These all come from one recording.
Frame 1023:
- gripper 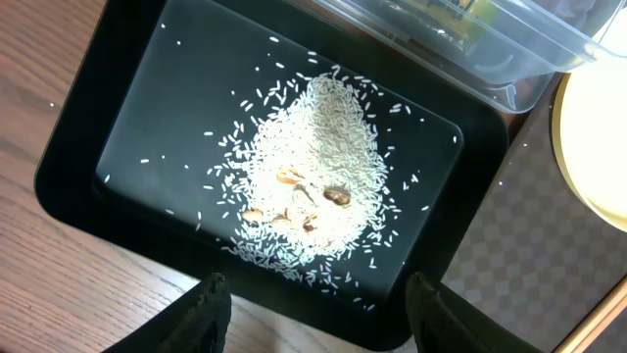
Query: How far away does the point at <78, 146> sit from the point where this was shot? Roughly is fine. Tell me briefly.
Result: Approximately 22 cm.
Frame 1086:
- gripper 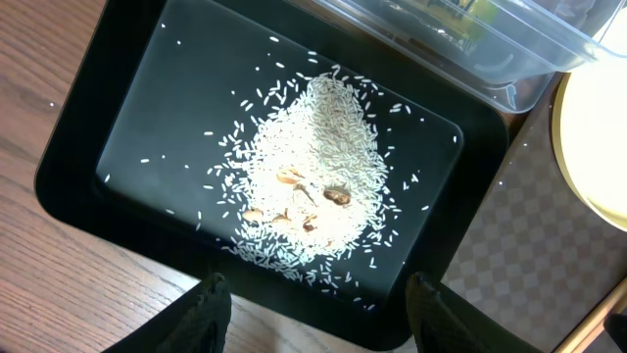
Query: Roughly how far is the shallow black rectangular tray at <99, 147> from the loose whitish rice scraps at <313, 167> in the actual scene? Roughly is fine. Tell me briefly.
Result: Around 16 cm.
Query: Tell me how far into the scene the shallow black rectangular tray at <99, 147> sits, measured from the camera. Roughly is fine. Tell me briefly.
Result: Around 23 cm.
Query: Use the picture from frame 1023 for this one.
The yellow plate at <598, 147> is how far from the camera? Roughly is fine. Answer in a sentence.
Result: That's 26 cm.
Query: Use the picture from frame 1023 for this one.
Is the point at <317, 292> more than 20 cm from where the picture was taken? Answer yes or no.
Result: Yes.
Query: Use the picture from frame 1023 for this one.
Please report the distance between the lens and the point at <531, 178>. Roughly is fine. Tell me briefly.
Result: Close to 26 cm.
